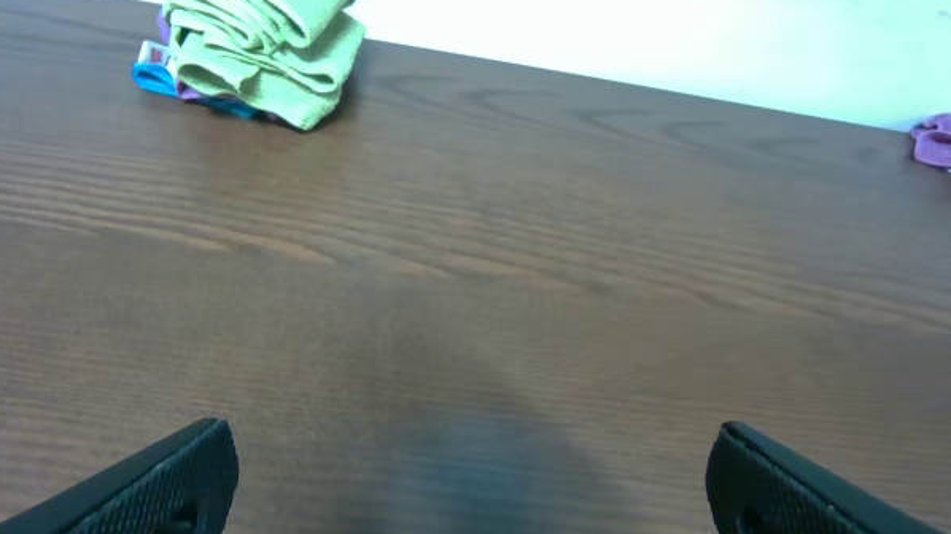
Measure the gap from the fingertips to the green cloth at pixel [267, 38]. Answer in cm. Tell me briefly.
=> The separation between the fingertips and the green cloth at pixel [267, 38] measures 36.4 centimetres.
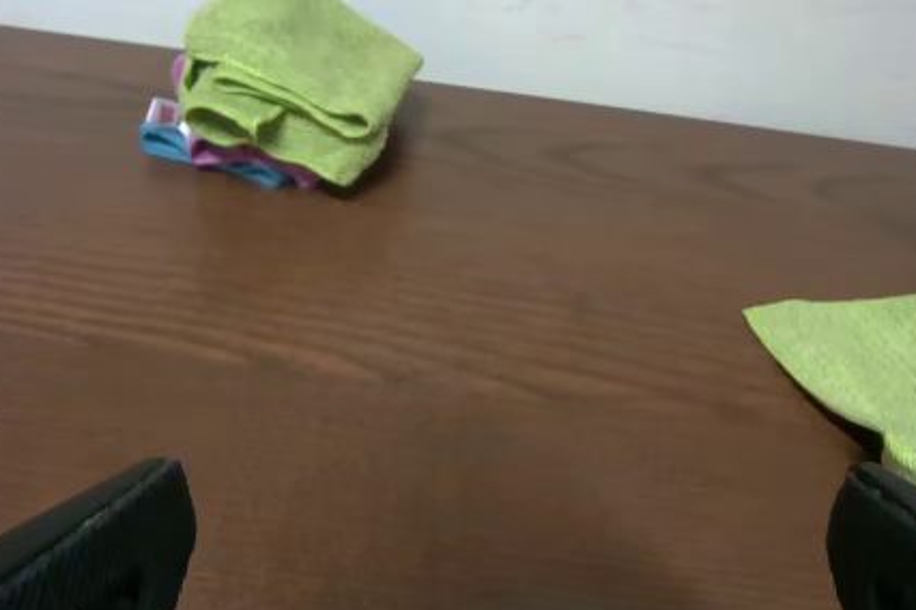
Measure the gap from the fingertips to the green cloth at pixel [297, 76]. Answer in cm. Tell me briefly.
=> The separation between the fingertips and the green cloth at pixel [297, 76] measures 35.9 centimetres.
